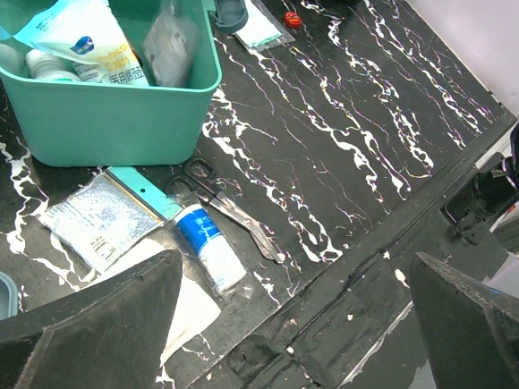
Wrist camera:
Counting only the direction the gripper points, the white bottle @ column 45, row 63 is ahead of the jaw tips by 237mm.
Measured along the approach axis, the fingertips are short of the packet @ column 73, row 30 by 246mm.
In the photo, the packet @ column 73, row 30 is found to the left of the gripper.
